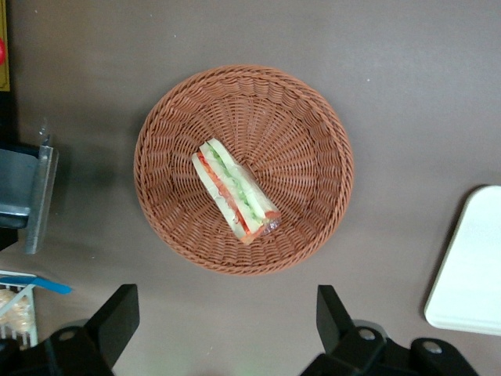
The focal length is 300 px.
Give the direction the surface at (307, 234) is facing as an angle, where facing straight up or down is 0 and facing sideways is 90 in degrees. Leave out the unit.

63

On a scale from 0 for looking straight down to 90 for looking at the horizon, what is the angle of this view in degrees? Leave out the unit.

19

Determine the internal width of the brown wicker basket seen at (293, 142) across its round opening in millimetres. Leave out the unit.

273

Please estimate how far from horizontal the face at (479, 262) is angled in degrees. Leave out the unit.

1

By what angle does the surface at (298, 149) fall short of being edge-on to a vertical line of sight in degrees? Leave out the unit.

85

